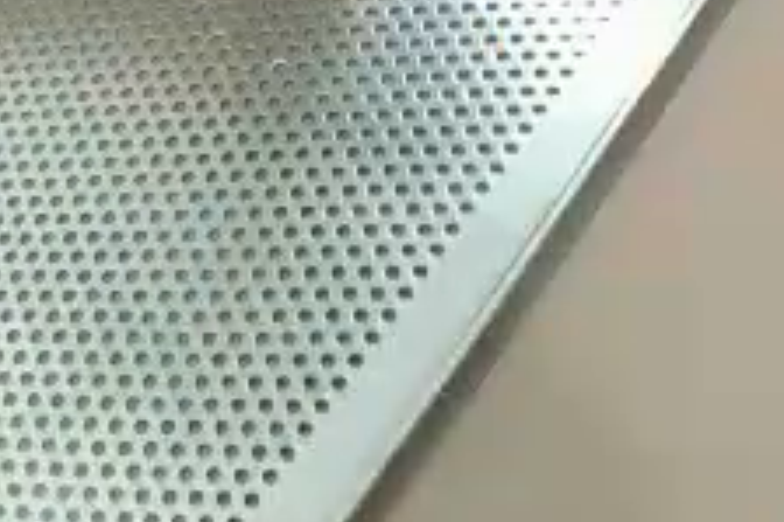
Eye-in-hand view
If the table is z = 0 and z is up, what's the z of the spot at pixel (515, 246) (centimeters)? 0.0 centimetres
